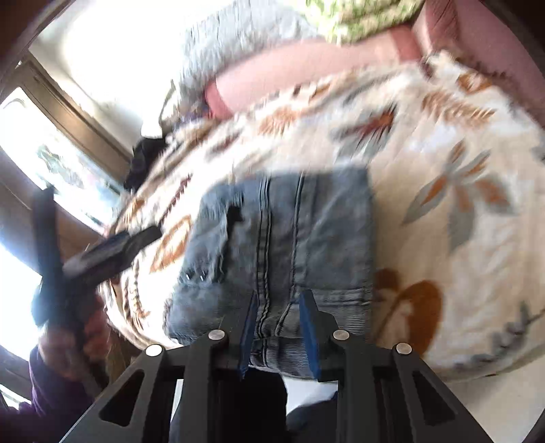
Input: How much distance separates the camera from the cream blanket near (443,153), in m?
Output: 0.187 metres
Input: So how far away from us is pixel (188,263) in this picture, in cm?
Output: 24.8 centimetres
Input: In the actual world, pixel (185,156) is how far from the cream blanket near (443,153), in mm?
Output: 737 millimetres
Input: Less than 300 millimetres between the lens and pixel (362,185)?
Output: yes
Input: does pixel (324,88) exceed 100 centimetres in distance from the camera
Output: no
